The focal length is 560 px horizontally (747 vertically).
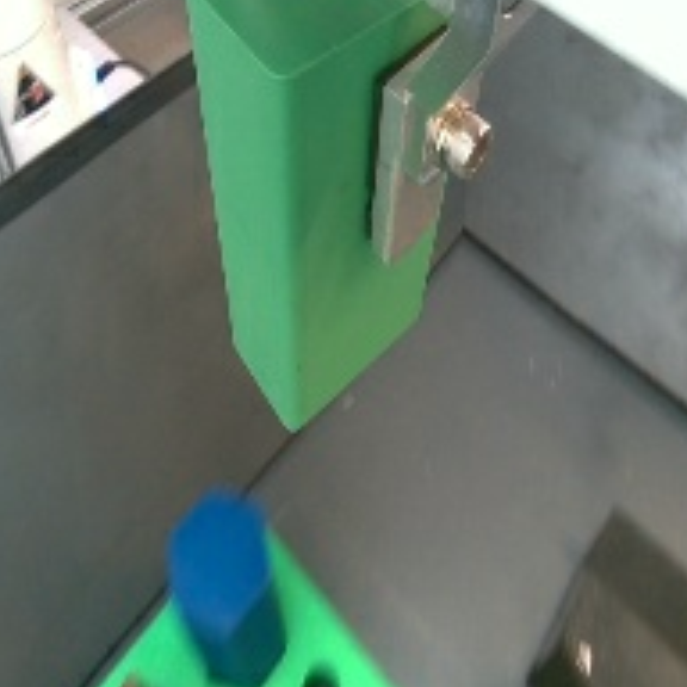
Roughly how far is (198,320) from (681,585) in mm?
352

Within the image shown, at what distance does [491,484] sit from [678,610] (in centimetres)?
13.2

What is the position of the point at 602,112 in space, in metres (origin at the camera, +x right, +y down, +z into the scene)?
(0.228, -0.153, 0.490)

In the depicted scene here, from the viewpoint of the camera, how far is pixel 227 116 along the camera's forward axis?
13.5 cm

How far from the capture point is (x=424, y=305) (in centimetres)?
51.7

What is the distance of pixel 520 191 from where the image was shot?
0.52 m

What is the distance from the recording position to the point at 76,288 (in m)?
0.35

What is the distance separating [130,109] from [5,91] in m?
0.15

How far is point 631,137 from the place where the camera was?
48.0 centimetres

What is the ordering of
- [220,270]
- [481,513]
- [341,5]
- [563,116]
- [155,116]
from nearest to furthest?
[341,5] → [155,116] → [220,270] → [481,513] → [563,116]

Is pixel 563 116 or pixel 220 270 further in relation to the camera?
pixel 563 116

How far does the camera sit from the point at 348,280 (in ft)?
0.54

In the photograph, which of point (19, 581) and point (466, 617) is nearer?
point (19, 581)

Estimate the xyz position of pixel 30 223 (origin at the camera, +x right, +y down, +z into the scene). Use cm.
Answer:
(-19.1, -5.5, 33.2)

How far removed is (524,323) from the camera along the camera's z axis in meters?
0.51

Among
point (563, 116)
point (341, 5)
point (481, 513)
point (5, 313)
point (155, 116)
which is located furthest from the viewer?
point (563, 116)

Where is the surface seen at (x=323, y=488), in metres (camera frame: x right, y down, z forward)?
(-0.015, 0.083, 0.436)

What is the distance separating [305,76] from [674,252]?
1.480 feet

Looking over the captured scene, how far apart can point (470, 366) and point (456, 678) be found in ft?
0.62

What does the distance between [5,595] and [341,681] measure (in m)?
0.20

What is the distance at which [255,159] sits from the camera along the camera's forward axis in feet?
0.44

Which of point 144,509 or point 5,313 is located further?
point 144,509

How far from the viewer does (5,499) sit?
1.082ft
